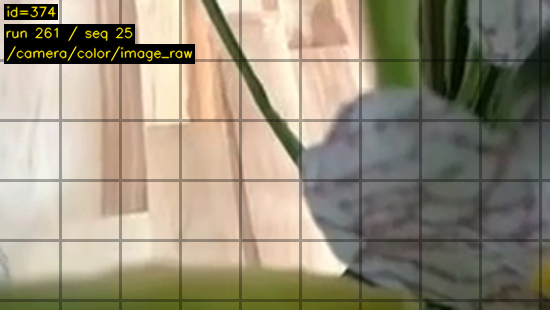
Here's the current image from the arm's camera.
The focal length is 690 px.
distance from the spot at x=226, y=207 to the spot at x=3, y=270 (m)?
Around 0.104 metres.
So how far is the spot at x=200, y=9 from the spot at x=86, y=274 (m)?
Estimated: 0.184 metres.
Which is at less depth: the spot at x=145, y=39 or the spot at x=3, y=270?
That's the spot at x=3, y=270.
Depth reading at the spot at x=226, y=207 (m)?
I'd estimate 0.364 metres.
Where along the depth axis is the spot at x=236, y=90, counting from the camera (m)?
About 0.407 metres.
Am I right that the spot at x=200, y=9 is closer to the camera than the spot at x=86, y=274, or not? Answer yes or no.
No
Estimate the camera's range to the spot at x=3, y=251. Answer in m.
Roughly 0.348 metres.
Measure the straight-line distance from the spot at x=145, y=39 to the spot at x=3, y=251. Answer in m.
Looks like 0.148 metres.
